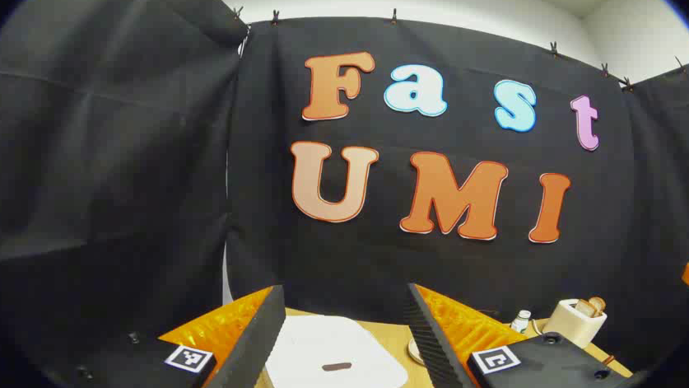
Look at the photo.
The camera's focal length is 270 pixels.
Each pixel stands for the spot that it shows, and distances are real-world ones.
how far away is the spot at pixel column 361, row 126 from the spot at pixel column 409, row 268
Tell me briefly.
Best guess: 60.7 cm.
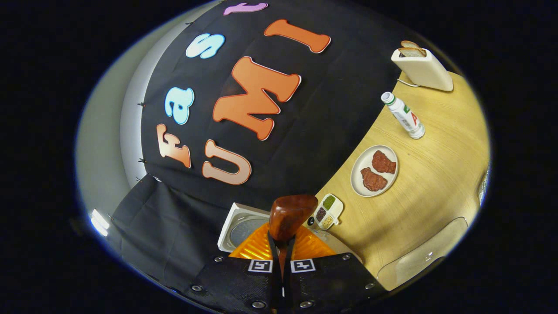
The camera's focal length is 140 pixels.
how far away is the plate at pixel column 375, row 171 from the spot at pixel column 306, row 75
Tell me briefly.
Best guess: 51.2 cm.
